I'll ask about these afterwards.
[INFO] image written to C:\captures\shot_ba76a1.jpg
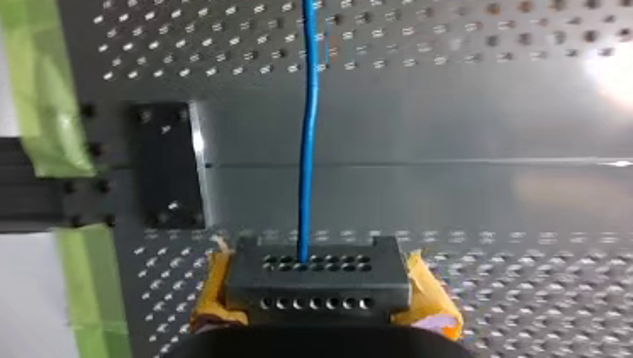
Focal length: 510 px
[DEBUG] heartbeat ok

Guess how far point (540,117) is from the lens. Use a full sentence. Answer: Relative to the camera, point (540,117) sits at a depth of 345 millimetres.
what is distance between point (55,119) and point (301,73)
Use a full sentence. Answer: Going straight from point (55,119) to point (301,73) covers 194 millimetres.
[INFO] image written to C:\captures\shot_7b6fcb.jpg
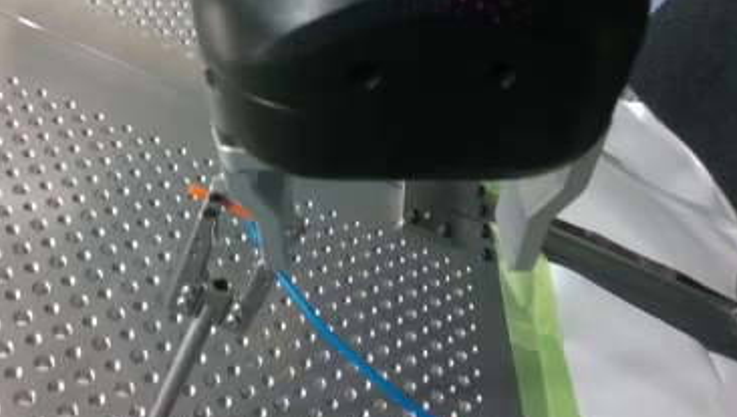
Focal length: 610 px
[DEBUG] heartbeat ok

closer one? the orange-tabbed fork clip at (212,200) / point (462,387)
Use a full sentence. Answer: Of the two, the orange-tabbed fork clip at (212,200) and point (462,387), the one nearest the camera is the orange-tabbed fork clip at (212,200).
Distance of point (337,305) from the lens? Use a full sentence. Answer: Point (337,305) sits 406 millimetres from the camera.
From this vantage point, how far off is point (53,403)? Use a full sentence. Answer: The range from the camera to point (53,403) is 284 millimetres.
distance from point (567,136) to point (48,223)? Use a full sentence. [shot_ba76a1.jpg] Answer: A straight line from point (567,136) to point (48,223) would be 403 millimetres long.
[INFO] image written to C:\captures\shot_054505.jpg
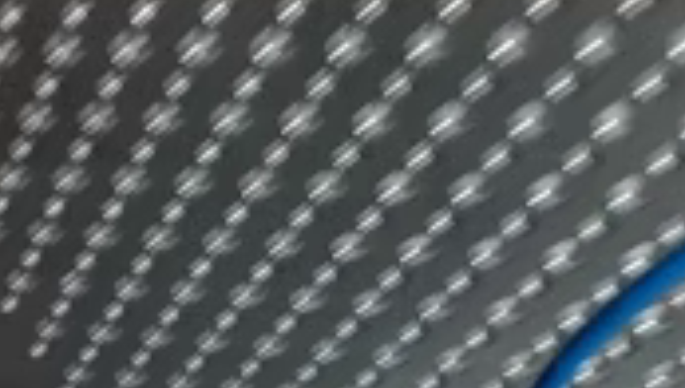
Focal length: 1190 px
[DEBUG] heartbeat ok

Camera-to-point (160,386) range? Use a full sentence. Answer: Looking through the camera, point (160,386) is about 398 millimetres away.
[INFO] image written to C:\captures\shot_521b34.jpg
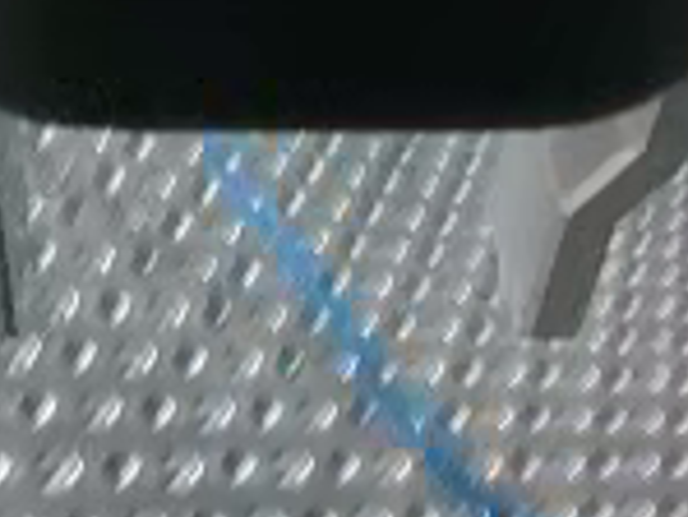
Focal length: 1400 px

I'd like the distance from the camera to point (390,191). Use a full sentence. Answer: Point (390,191) lies at roughly 403 millimetres from the camera.
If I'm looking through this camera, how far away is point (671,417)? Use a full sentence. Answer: Relative to the camera, point (671,417) sits at a depth of 396 millimetres.
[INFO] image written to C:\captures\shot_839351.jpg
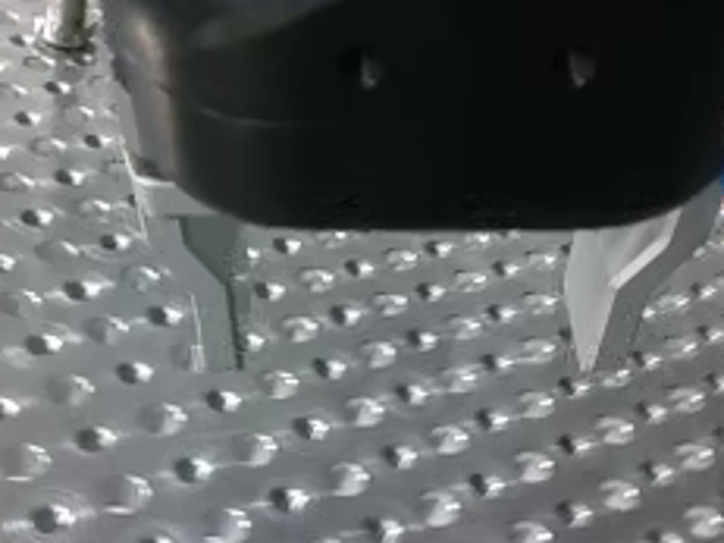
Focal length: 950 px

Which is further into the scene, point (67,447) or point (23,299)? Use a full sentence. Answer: Seen from the camera, of point (67,447) and point (23,299) the further one is point (23,299).
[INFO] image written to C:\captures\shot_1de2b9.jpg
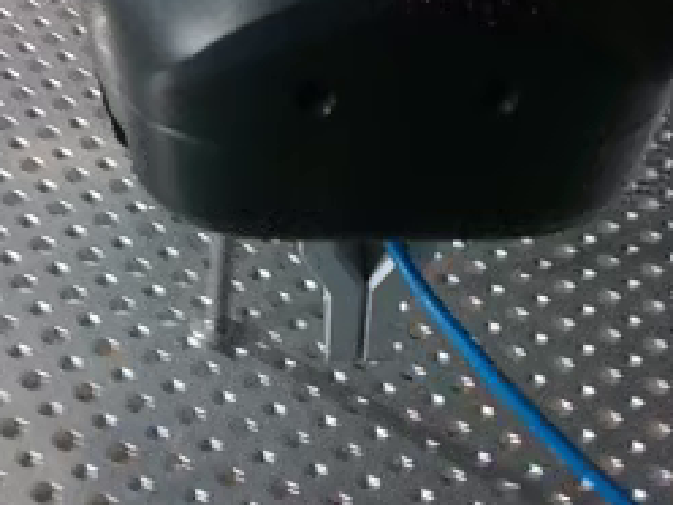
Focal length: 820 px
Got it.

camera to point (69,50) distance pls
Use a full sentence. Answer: Point (69,50) appears at a camera distance of 406 millimetres.
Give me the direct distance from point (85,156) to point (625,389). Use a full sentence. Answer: The direct distance between point (85,156) and point (625,389) works out to 253 millimetres.
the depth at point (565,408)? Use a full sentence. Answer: From where the picture was taken, point (565,408) is about 333 millimetres away.
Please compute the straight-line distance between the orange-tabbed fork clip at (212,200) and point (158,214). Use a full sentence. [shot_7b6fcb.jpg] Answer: The vector from the orange-tabbed fork clip at (212,200) to point (158,214) has a length of 218 millimetres.
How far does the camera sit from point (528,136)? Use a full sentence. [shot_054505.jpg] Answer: Judging by eye, point (528,136) is 275 millimetres from the camera.
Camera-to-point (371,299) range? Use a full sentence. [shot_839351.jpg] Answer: Point (371,299) has a depth from the camera of 243 millimetres.
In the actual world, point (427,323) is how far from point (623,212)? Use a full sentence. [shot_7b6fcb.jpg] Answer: Measured in 3D, the distance from point (427,323) to point (623,212) is 371 millimetres.
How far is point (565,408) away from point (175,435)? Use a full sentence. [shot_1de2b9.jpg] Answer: The distance from point (565,408) to point (175,435) is 155 millimetres.
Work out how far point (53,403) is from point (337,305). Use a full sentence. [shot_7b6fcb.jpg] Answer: The 3D distance between point (53,403) and point (337,305) comes to 179 millimetres.
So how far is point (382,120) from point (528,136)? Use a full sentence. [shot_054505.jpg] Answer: Between point (382,120) and point (528,136), the distance is 37 millimetres.
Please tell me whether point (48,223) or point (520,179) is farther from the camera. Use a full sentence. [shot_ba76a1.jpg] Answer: Of point (48,223) and point (520,179), the one with the larger depth is point (48,223).
